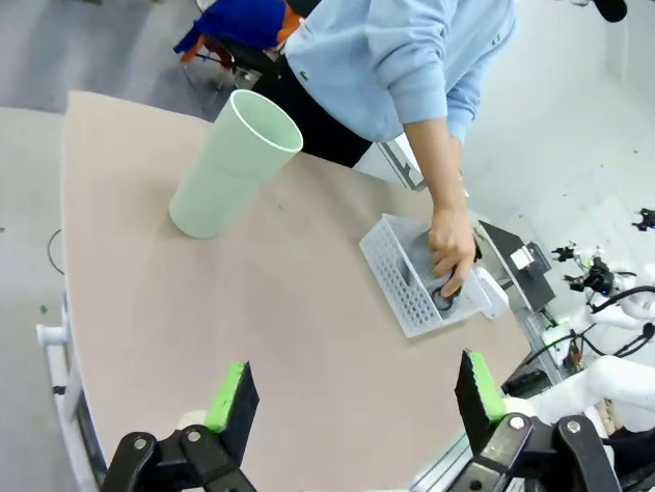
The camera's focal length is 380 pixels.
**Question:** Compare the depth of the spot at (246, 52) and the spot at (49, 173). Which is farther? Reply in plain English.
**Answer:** The spot at (246, 52) is farther.

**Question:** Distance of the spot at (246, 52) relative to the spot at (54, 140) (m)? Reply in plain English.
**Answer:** Straight line: 1.293 metres.

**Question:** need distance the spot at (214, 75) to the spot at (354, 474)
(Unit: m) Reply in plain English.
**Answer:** Around 2.720 metres, point to point.

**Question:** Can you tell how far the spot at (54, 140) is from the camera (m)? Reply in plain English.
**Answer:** It's about 1.248 metres away.

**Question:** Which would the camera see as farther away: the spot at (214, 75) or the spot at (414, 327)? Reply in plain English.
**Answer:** The spot at (214, 75).

